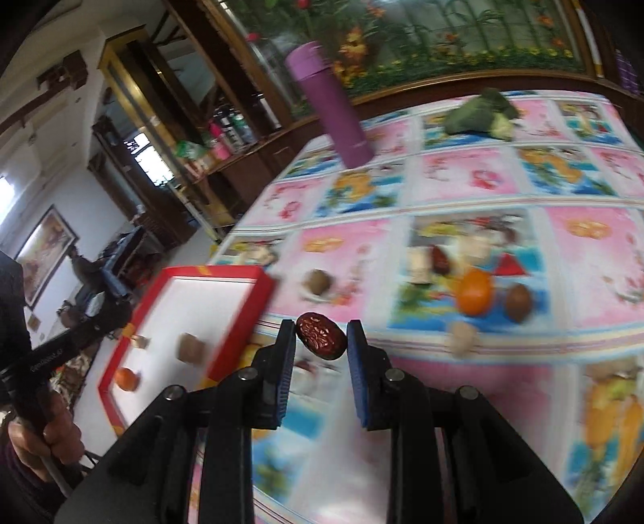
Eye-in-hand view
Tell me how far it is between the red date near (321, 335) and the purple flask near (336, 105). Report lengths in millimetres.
348 mm.
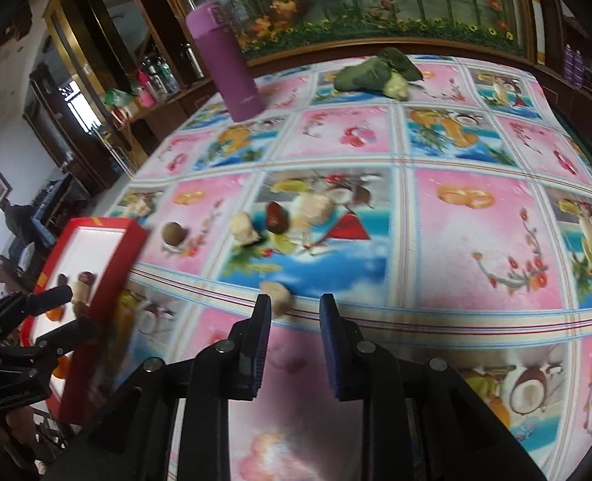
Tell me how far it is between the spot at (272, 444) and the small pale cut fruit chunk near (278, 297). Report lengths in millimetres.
91 mm.
